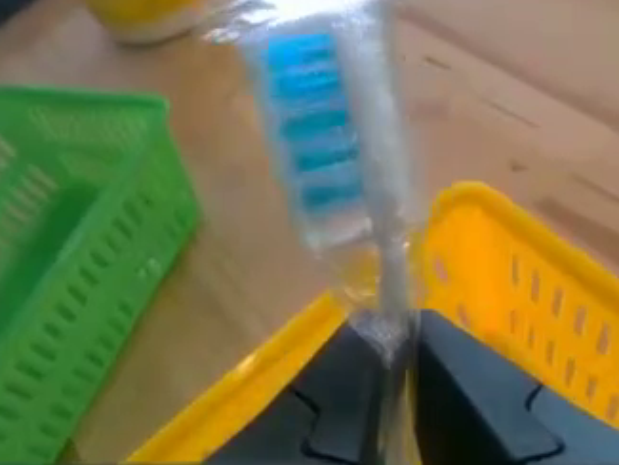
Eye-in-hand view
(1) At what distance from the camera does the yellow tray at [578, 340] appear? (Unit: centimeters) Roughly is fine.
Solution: Approx. 14 cm.
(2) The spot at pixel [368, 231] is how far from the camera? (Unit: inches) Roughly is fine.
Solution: Approx. 4 in.
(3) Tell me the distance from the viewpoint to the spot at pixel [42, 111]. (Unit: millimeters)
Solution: Approx. 274 mm.
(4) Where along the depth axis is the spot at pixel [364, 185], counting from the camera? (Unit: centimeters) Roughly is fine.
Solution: Approx. 9 cm.
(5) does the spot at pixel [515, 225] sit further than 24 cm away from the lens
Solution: No.
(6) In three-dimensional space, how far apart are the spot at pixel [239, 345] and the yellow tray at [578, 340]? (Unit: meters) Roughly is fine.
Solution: Approx. 0.12 m.
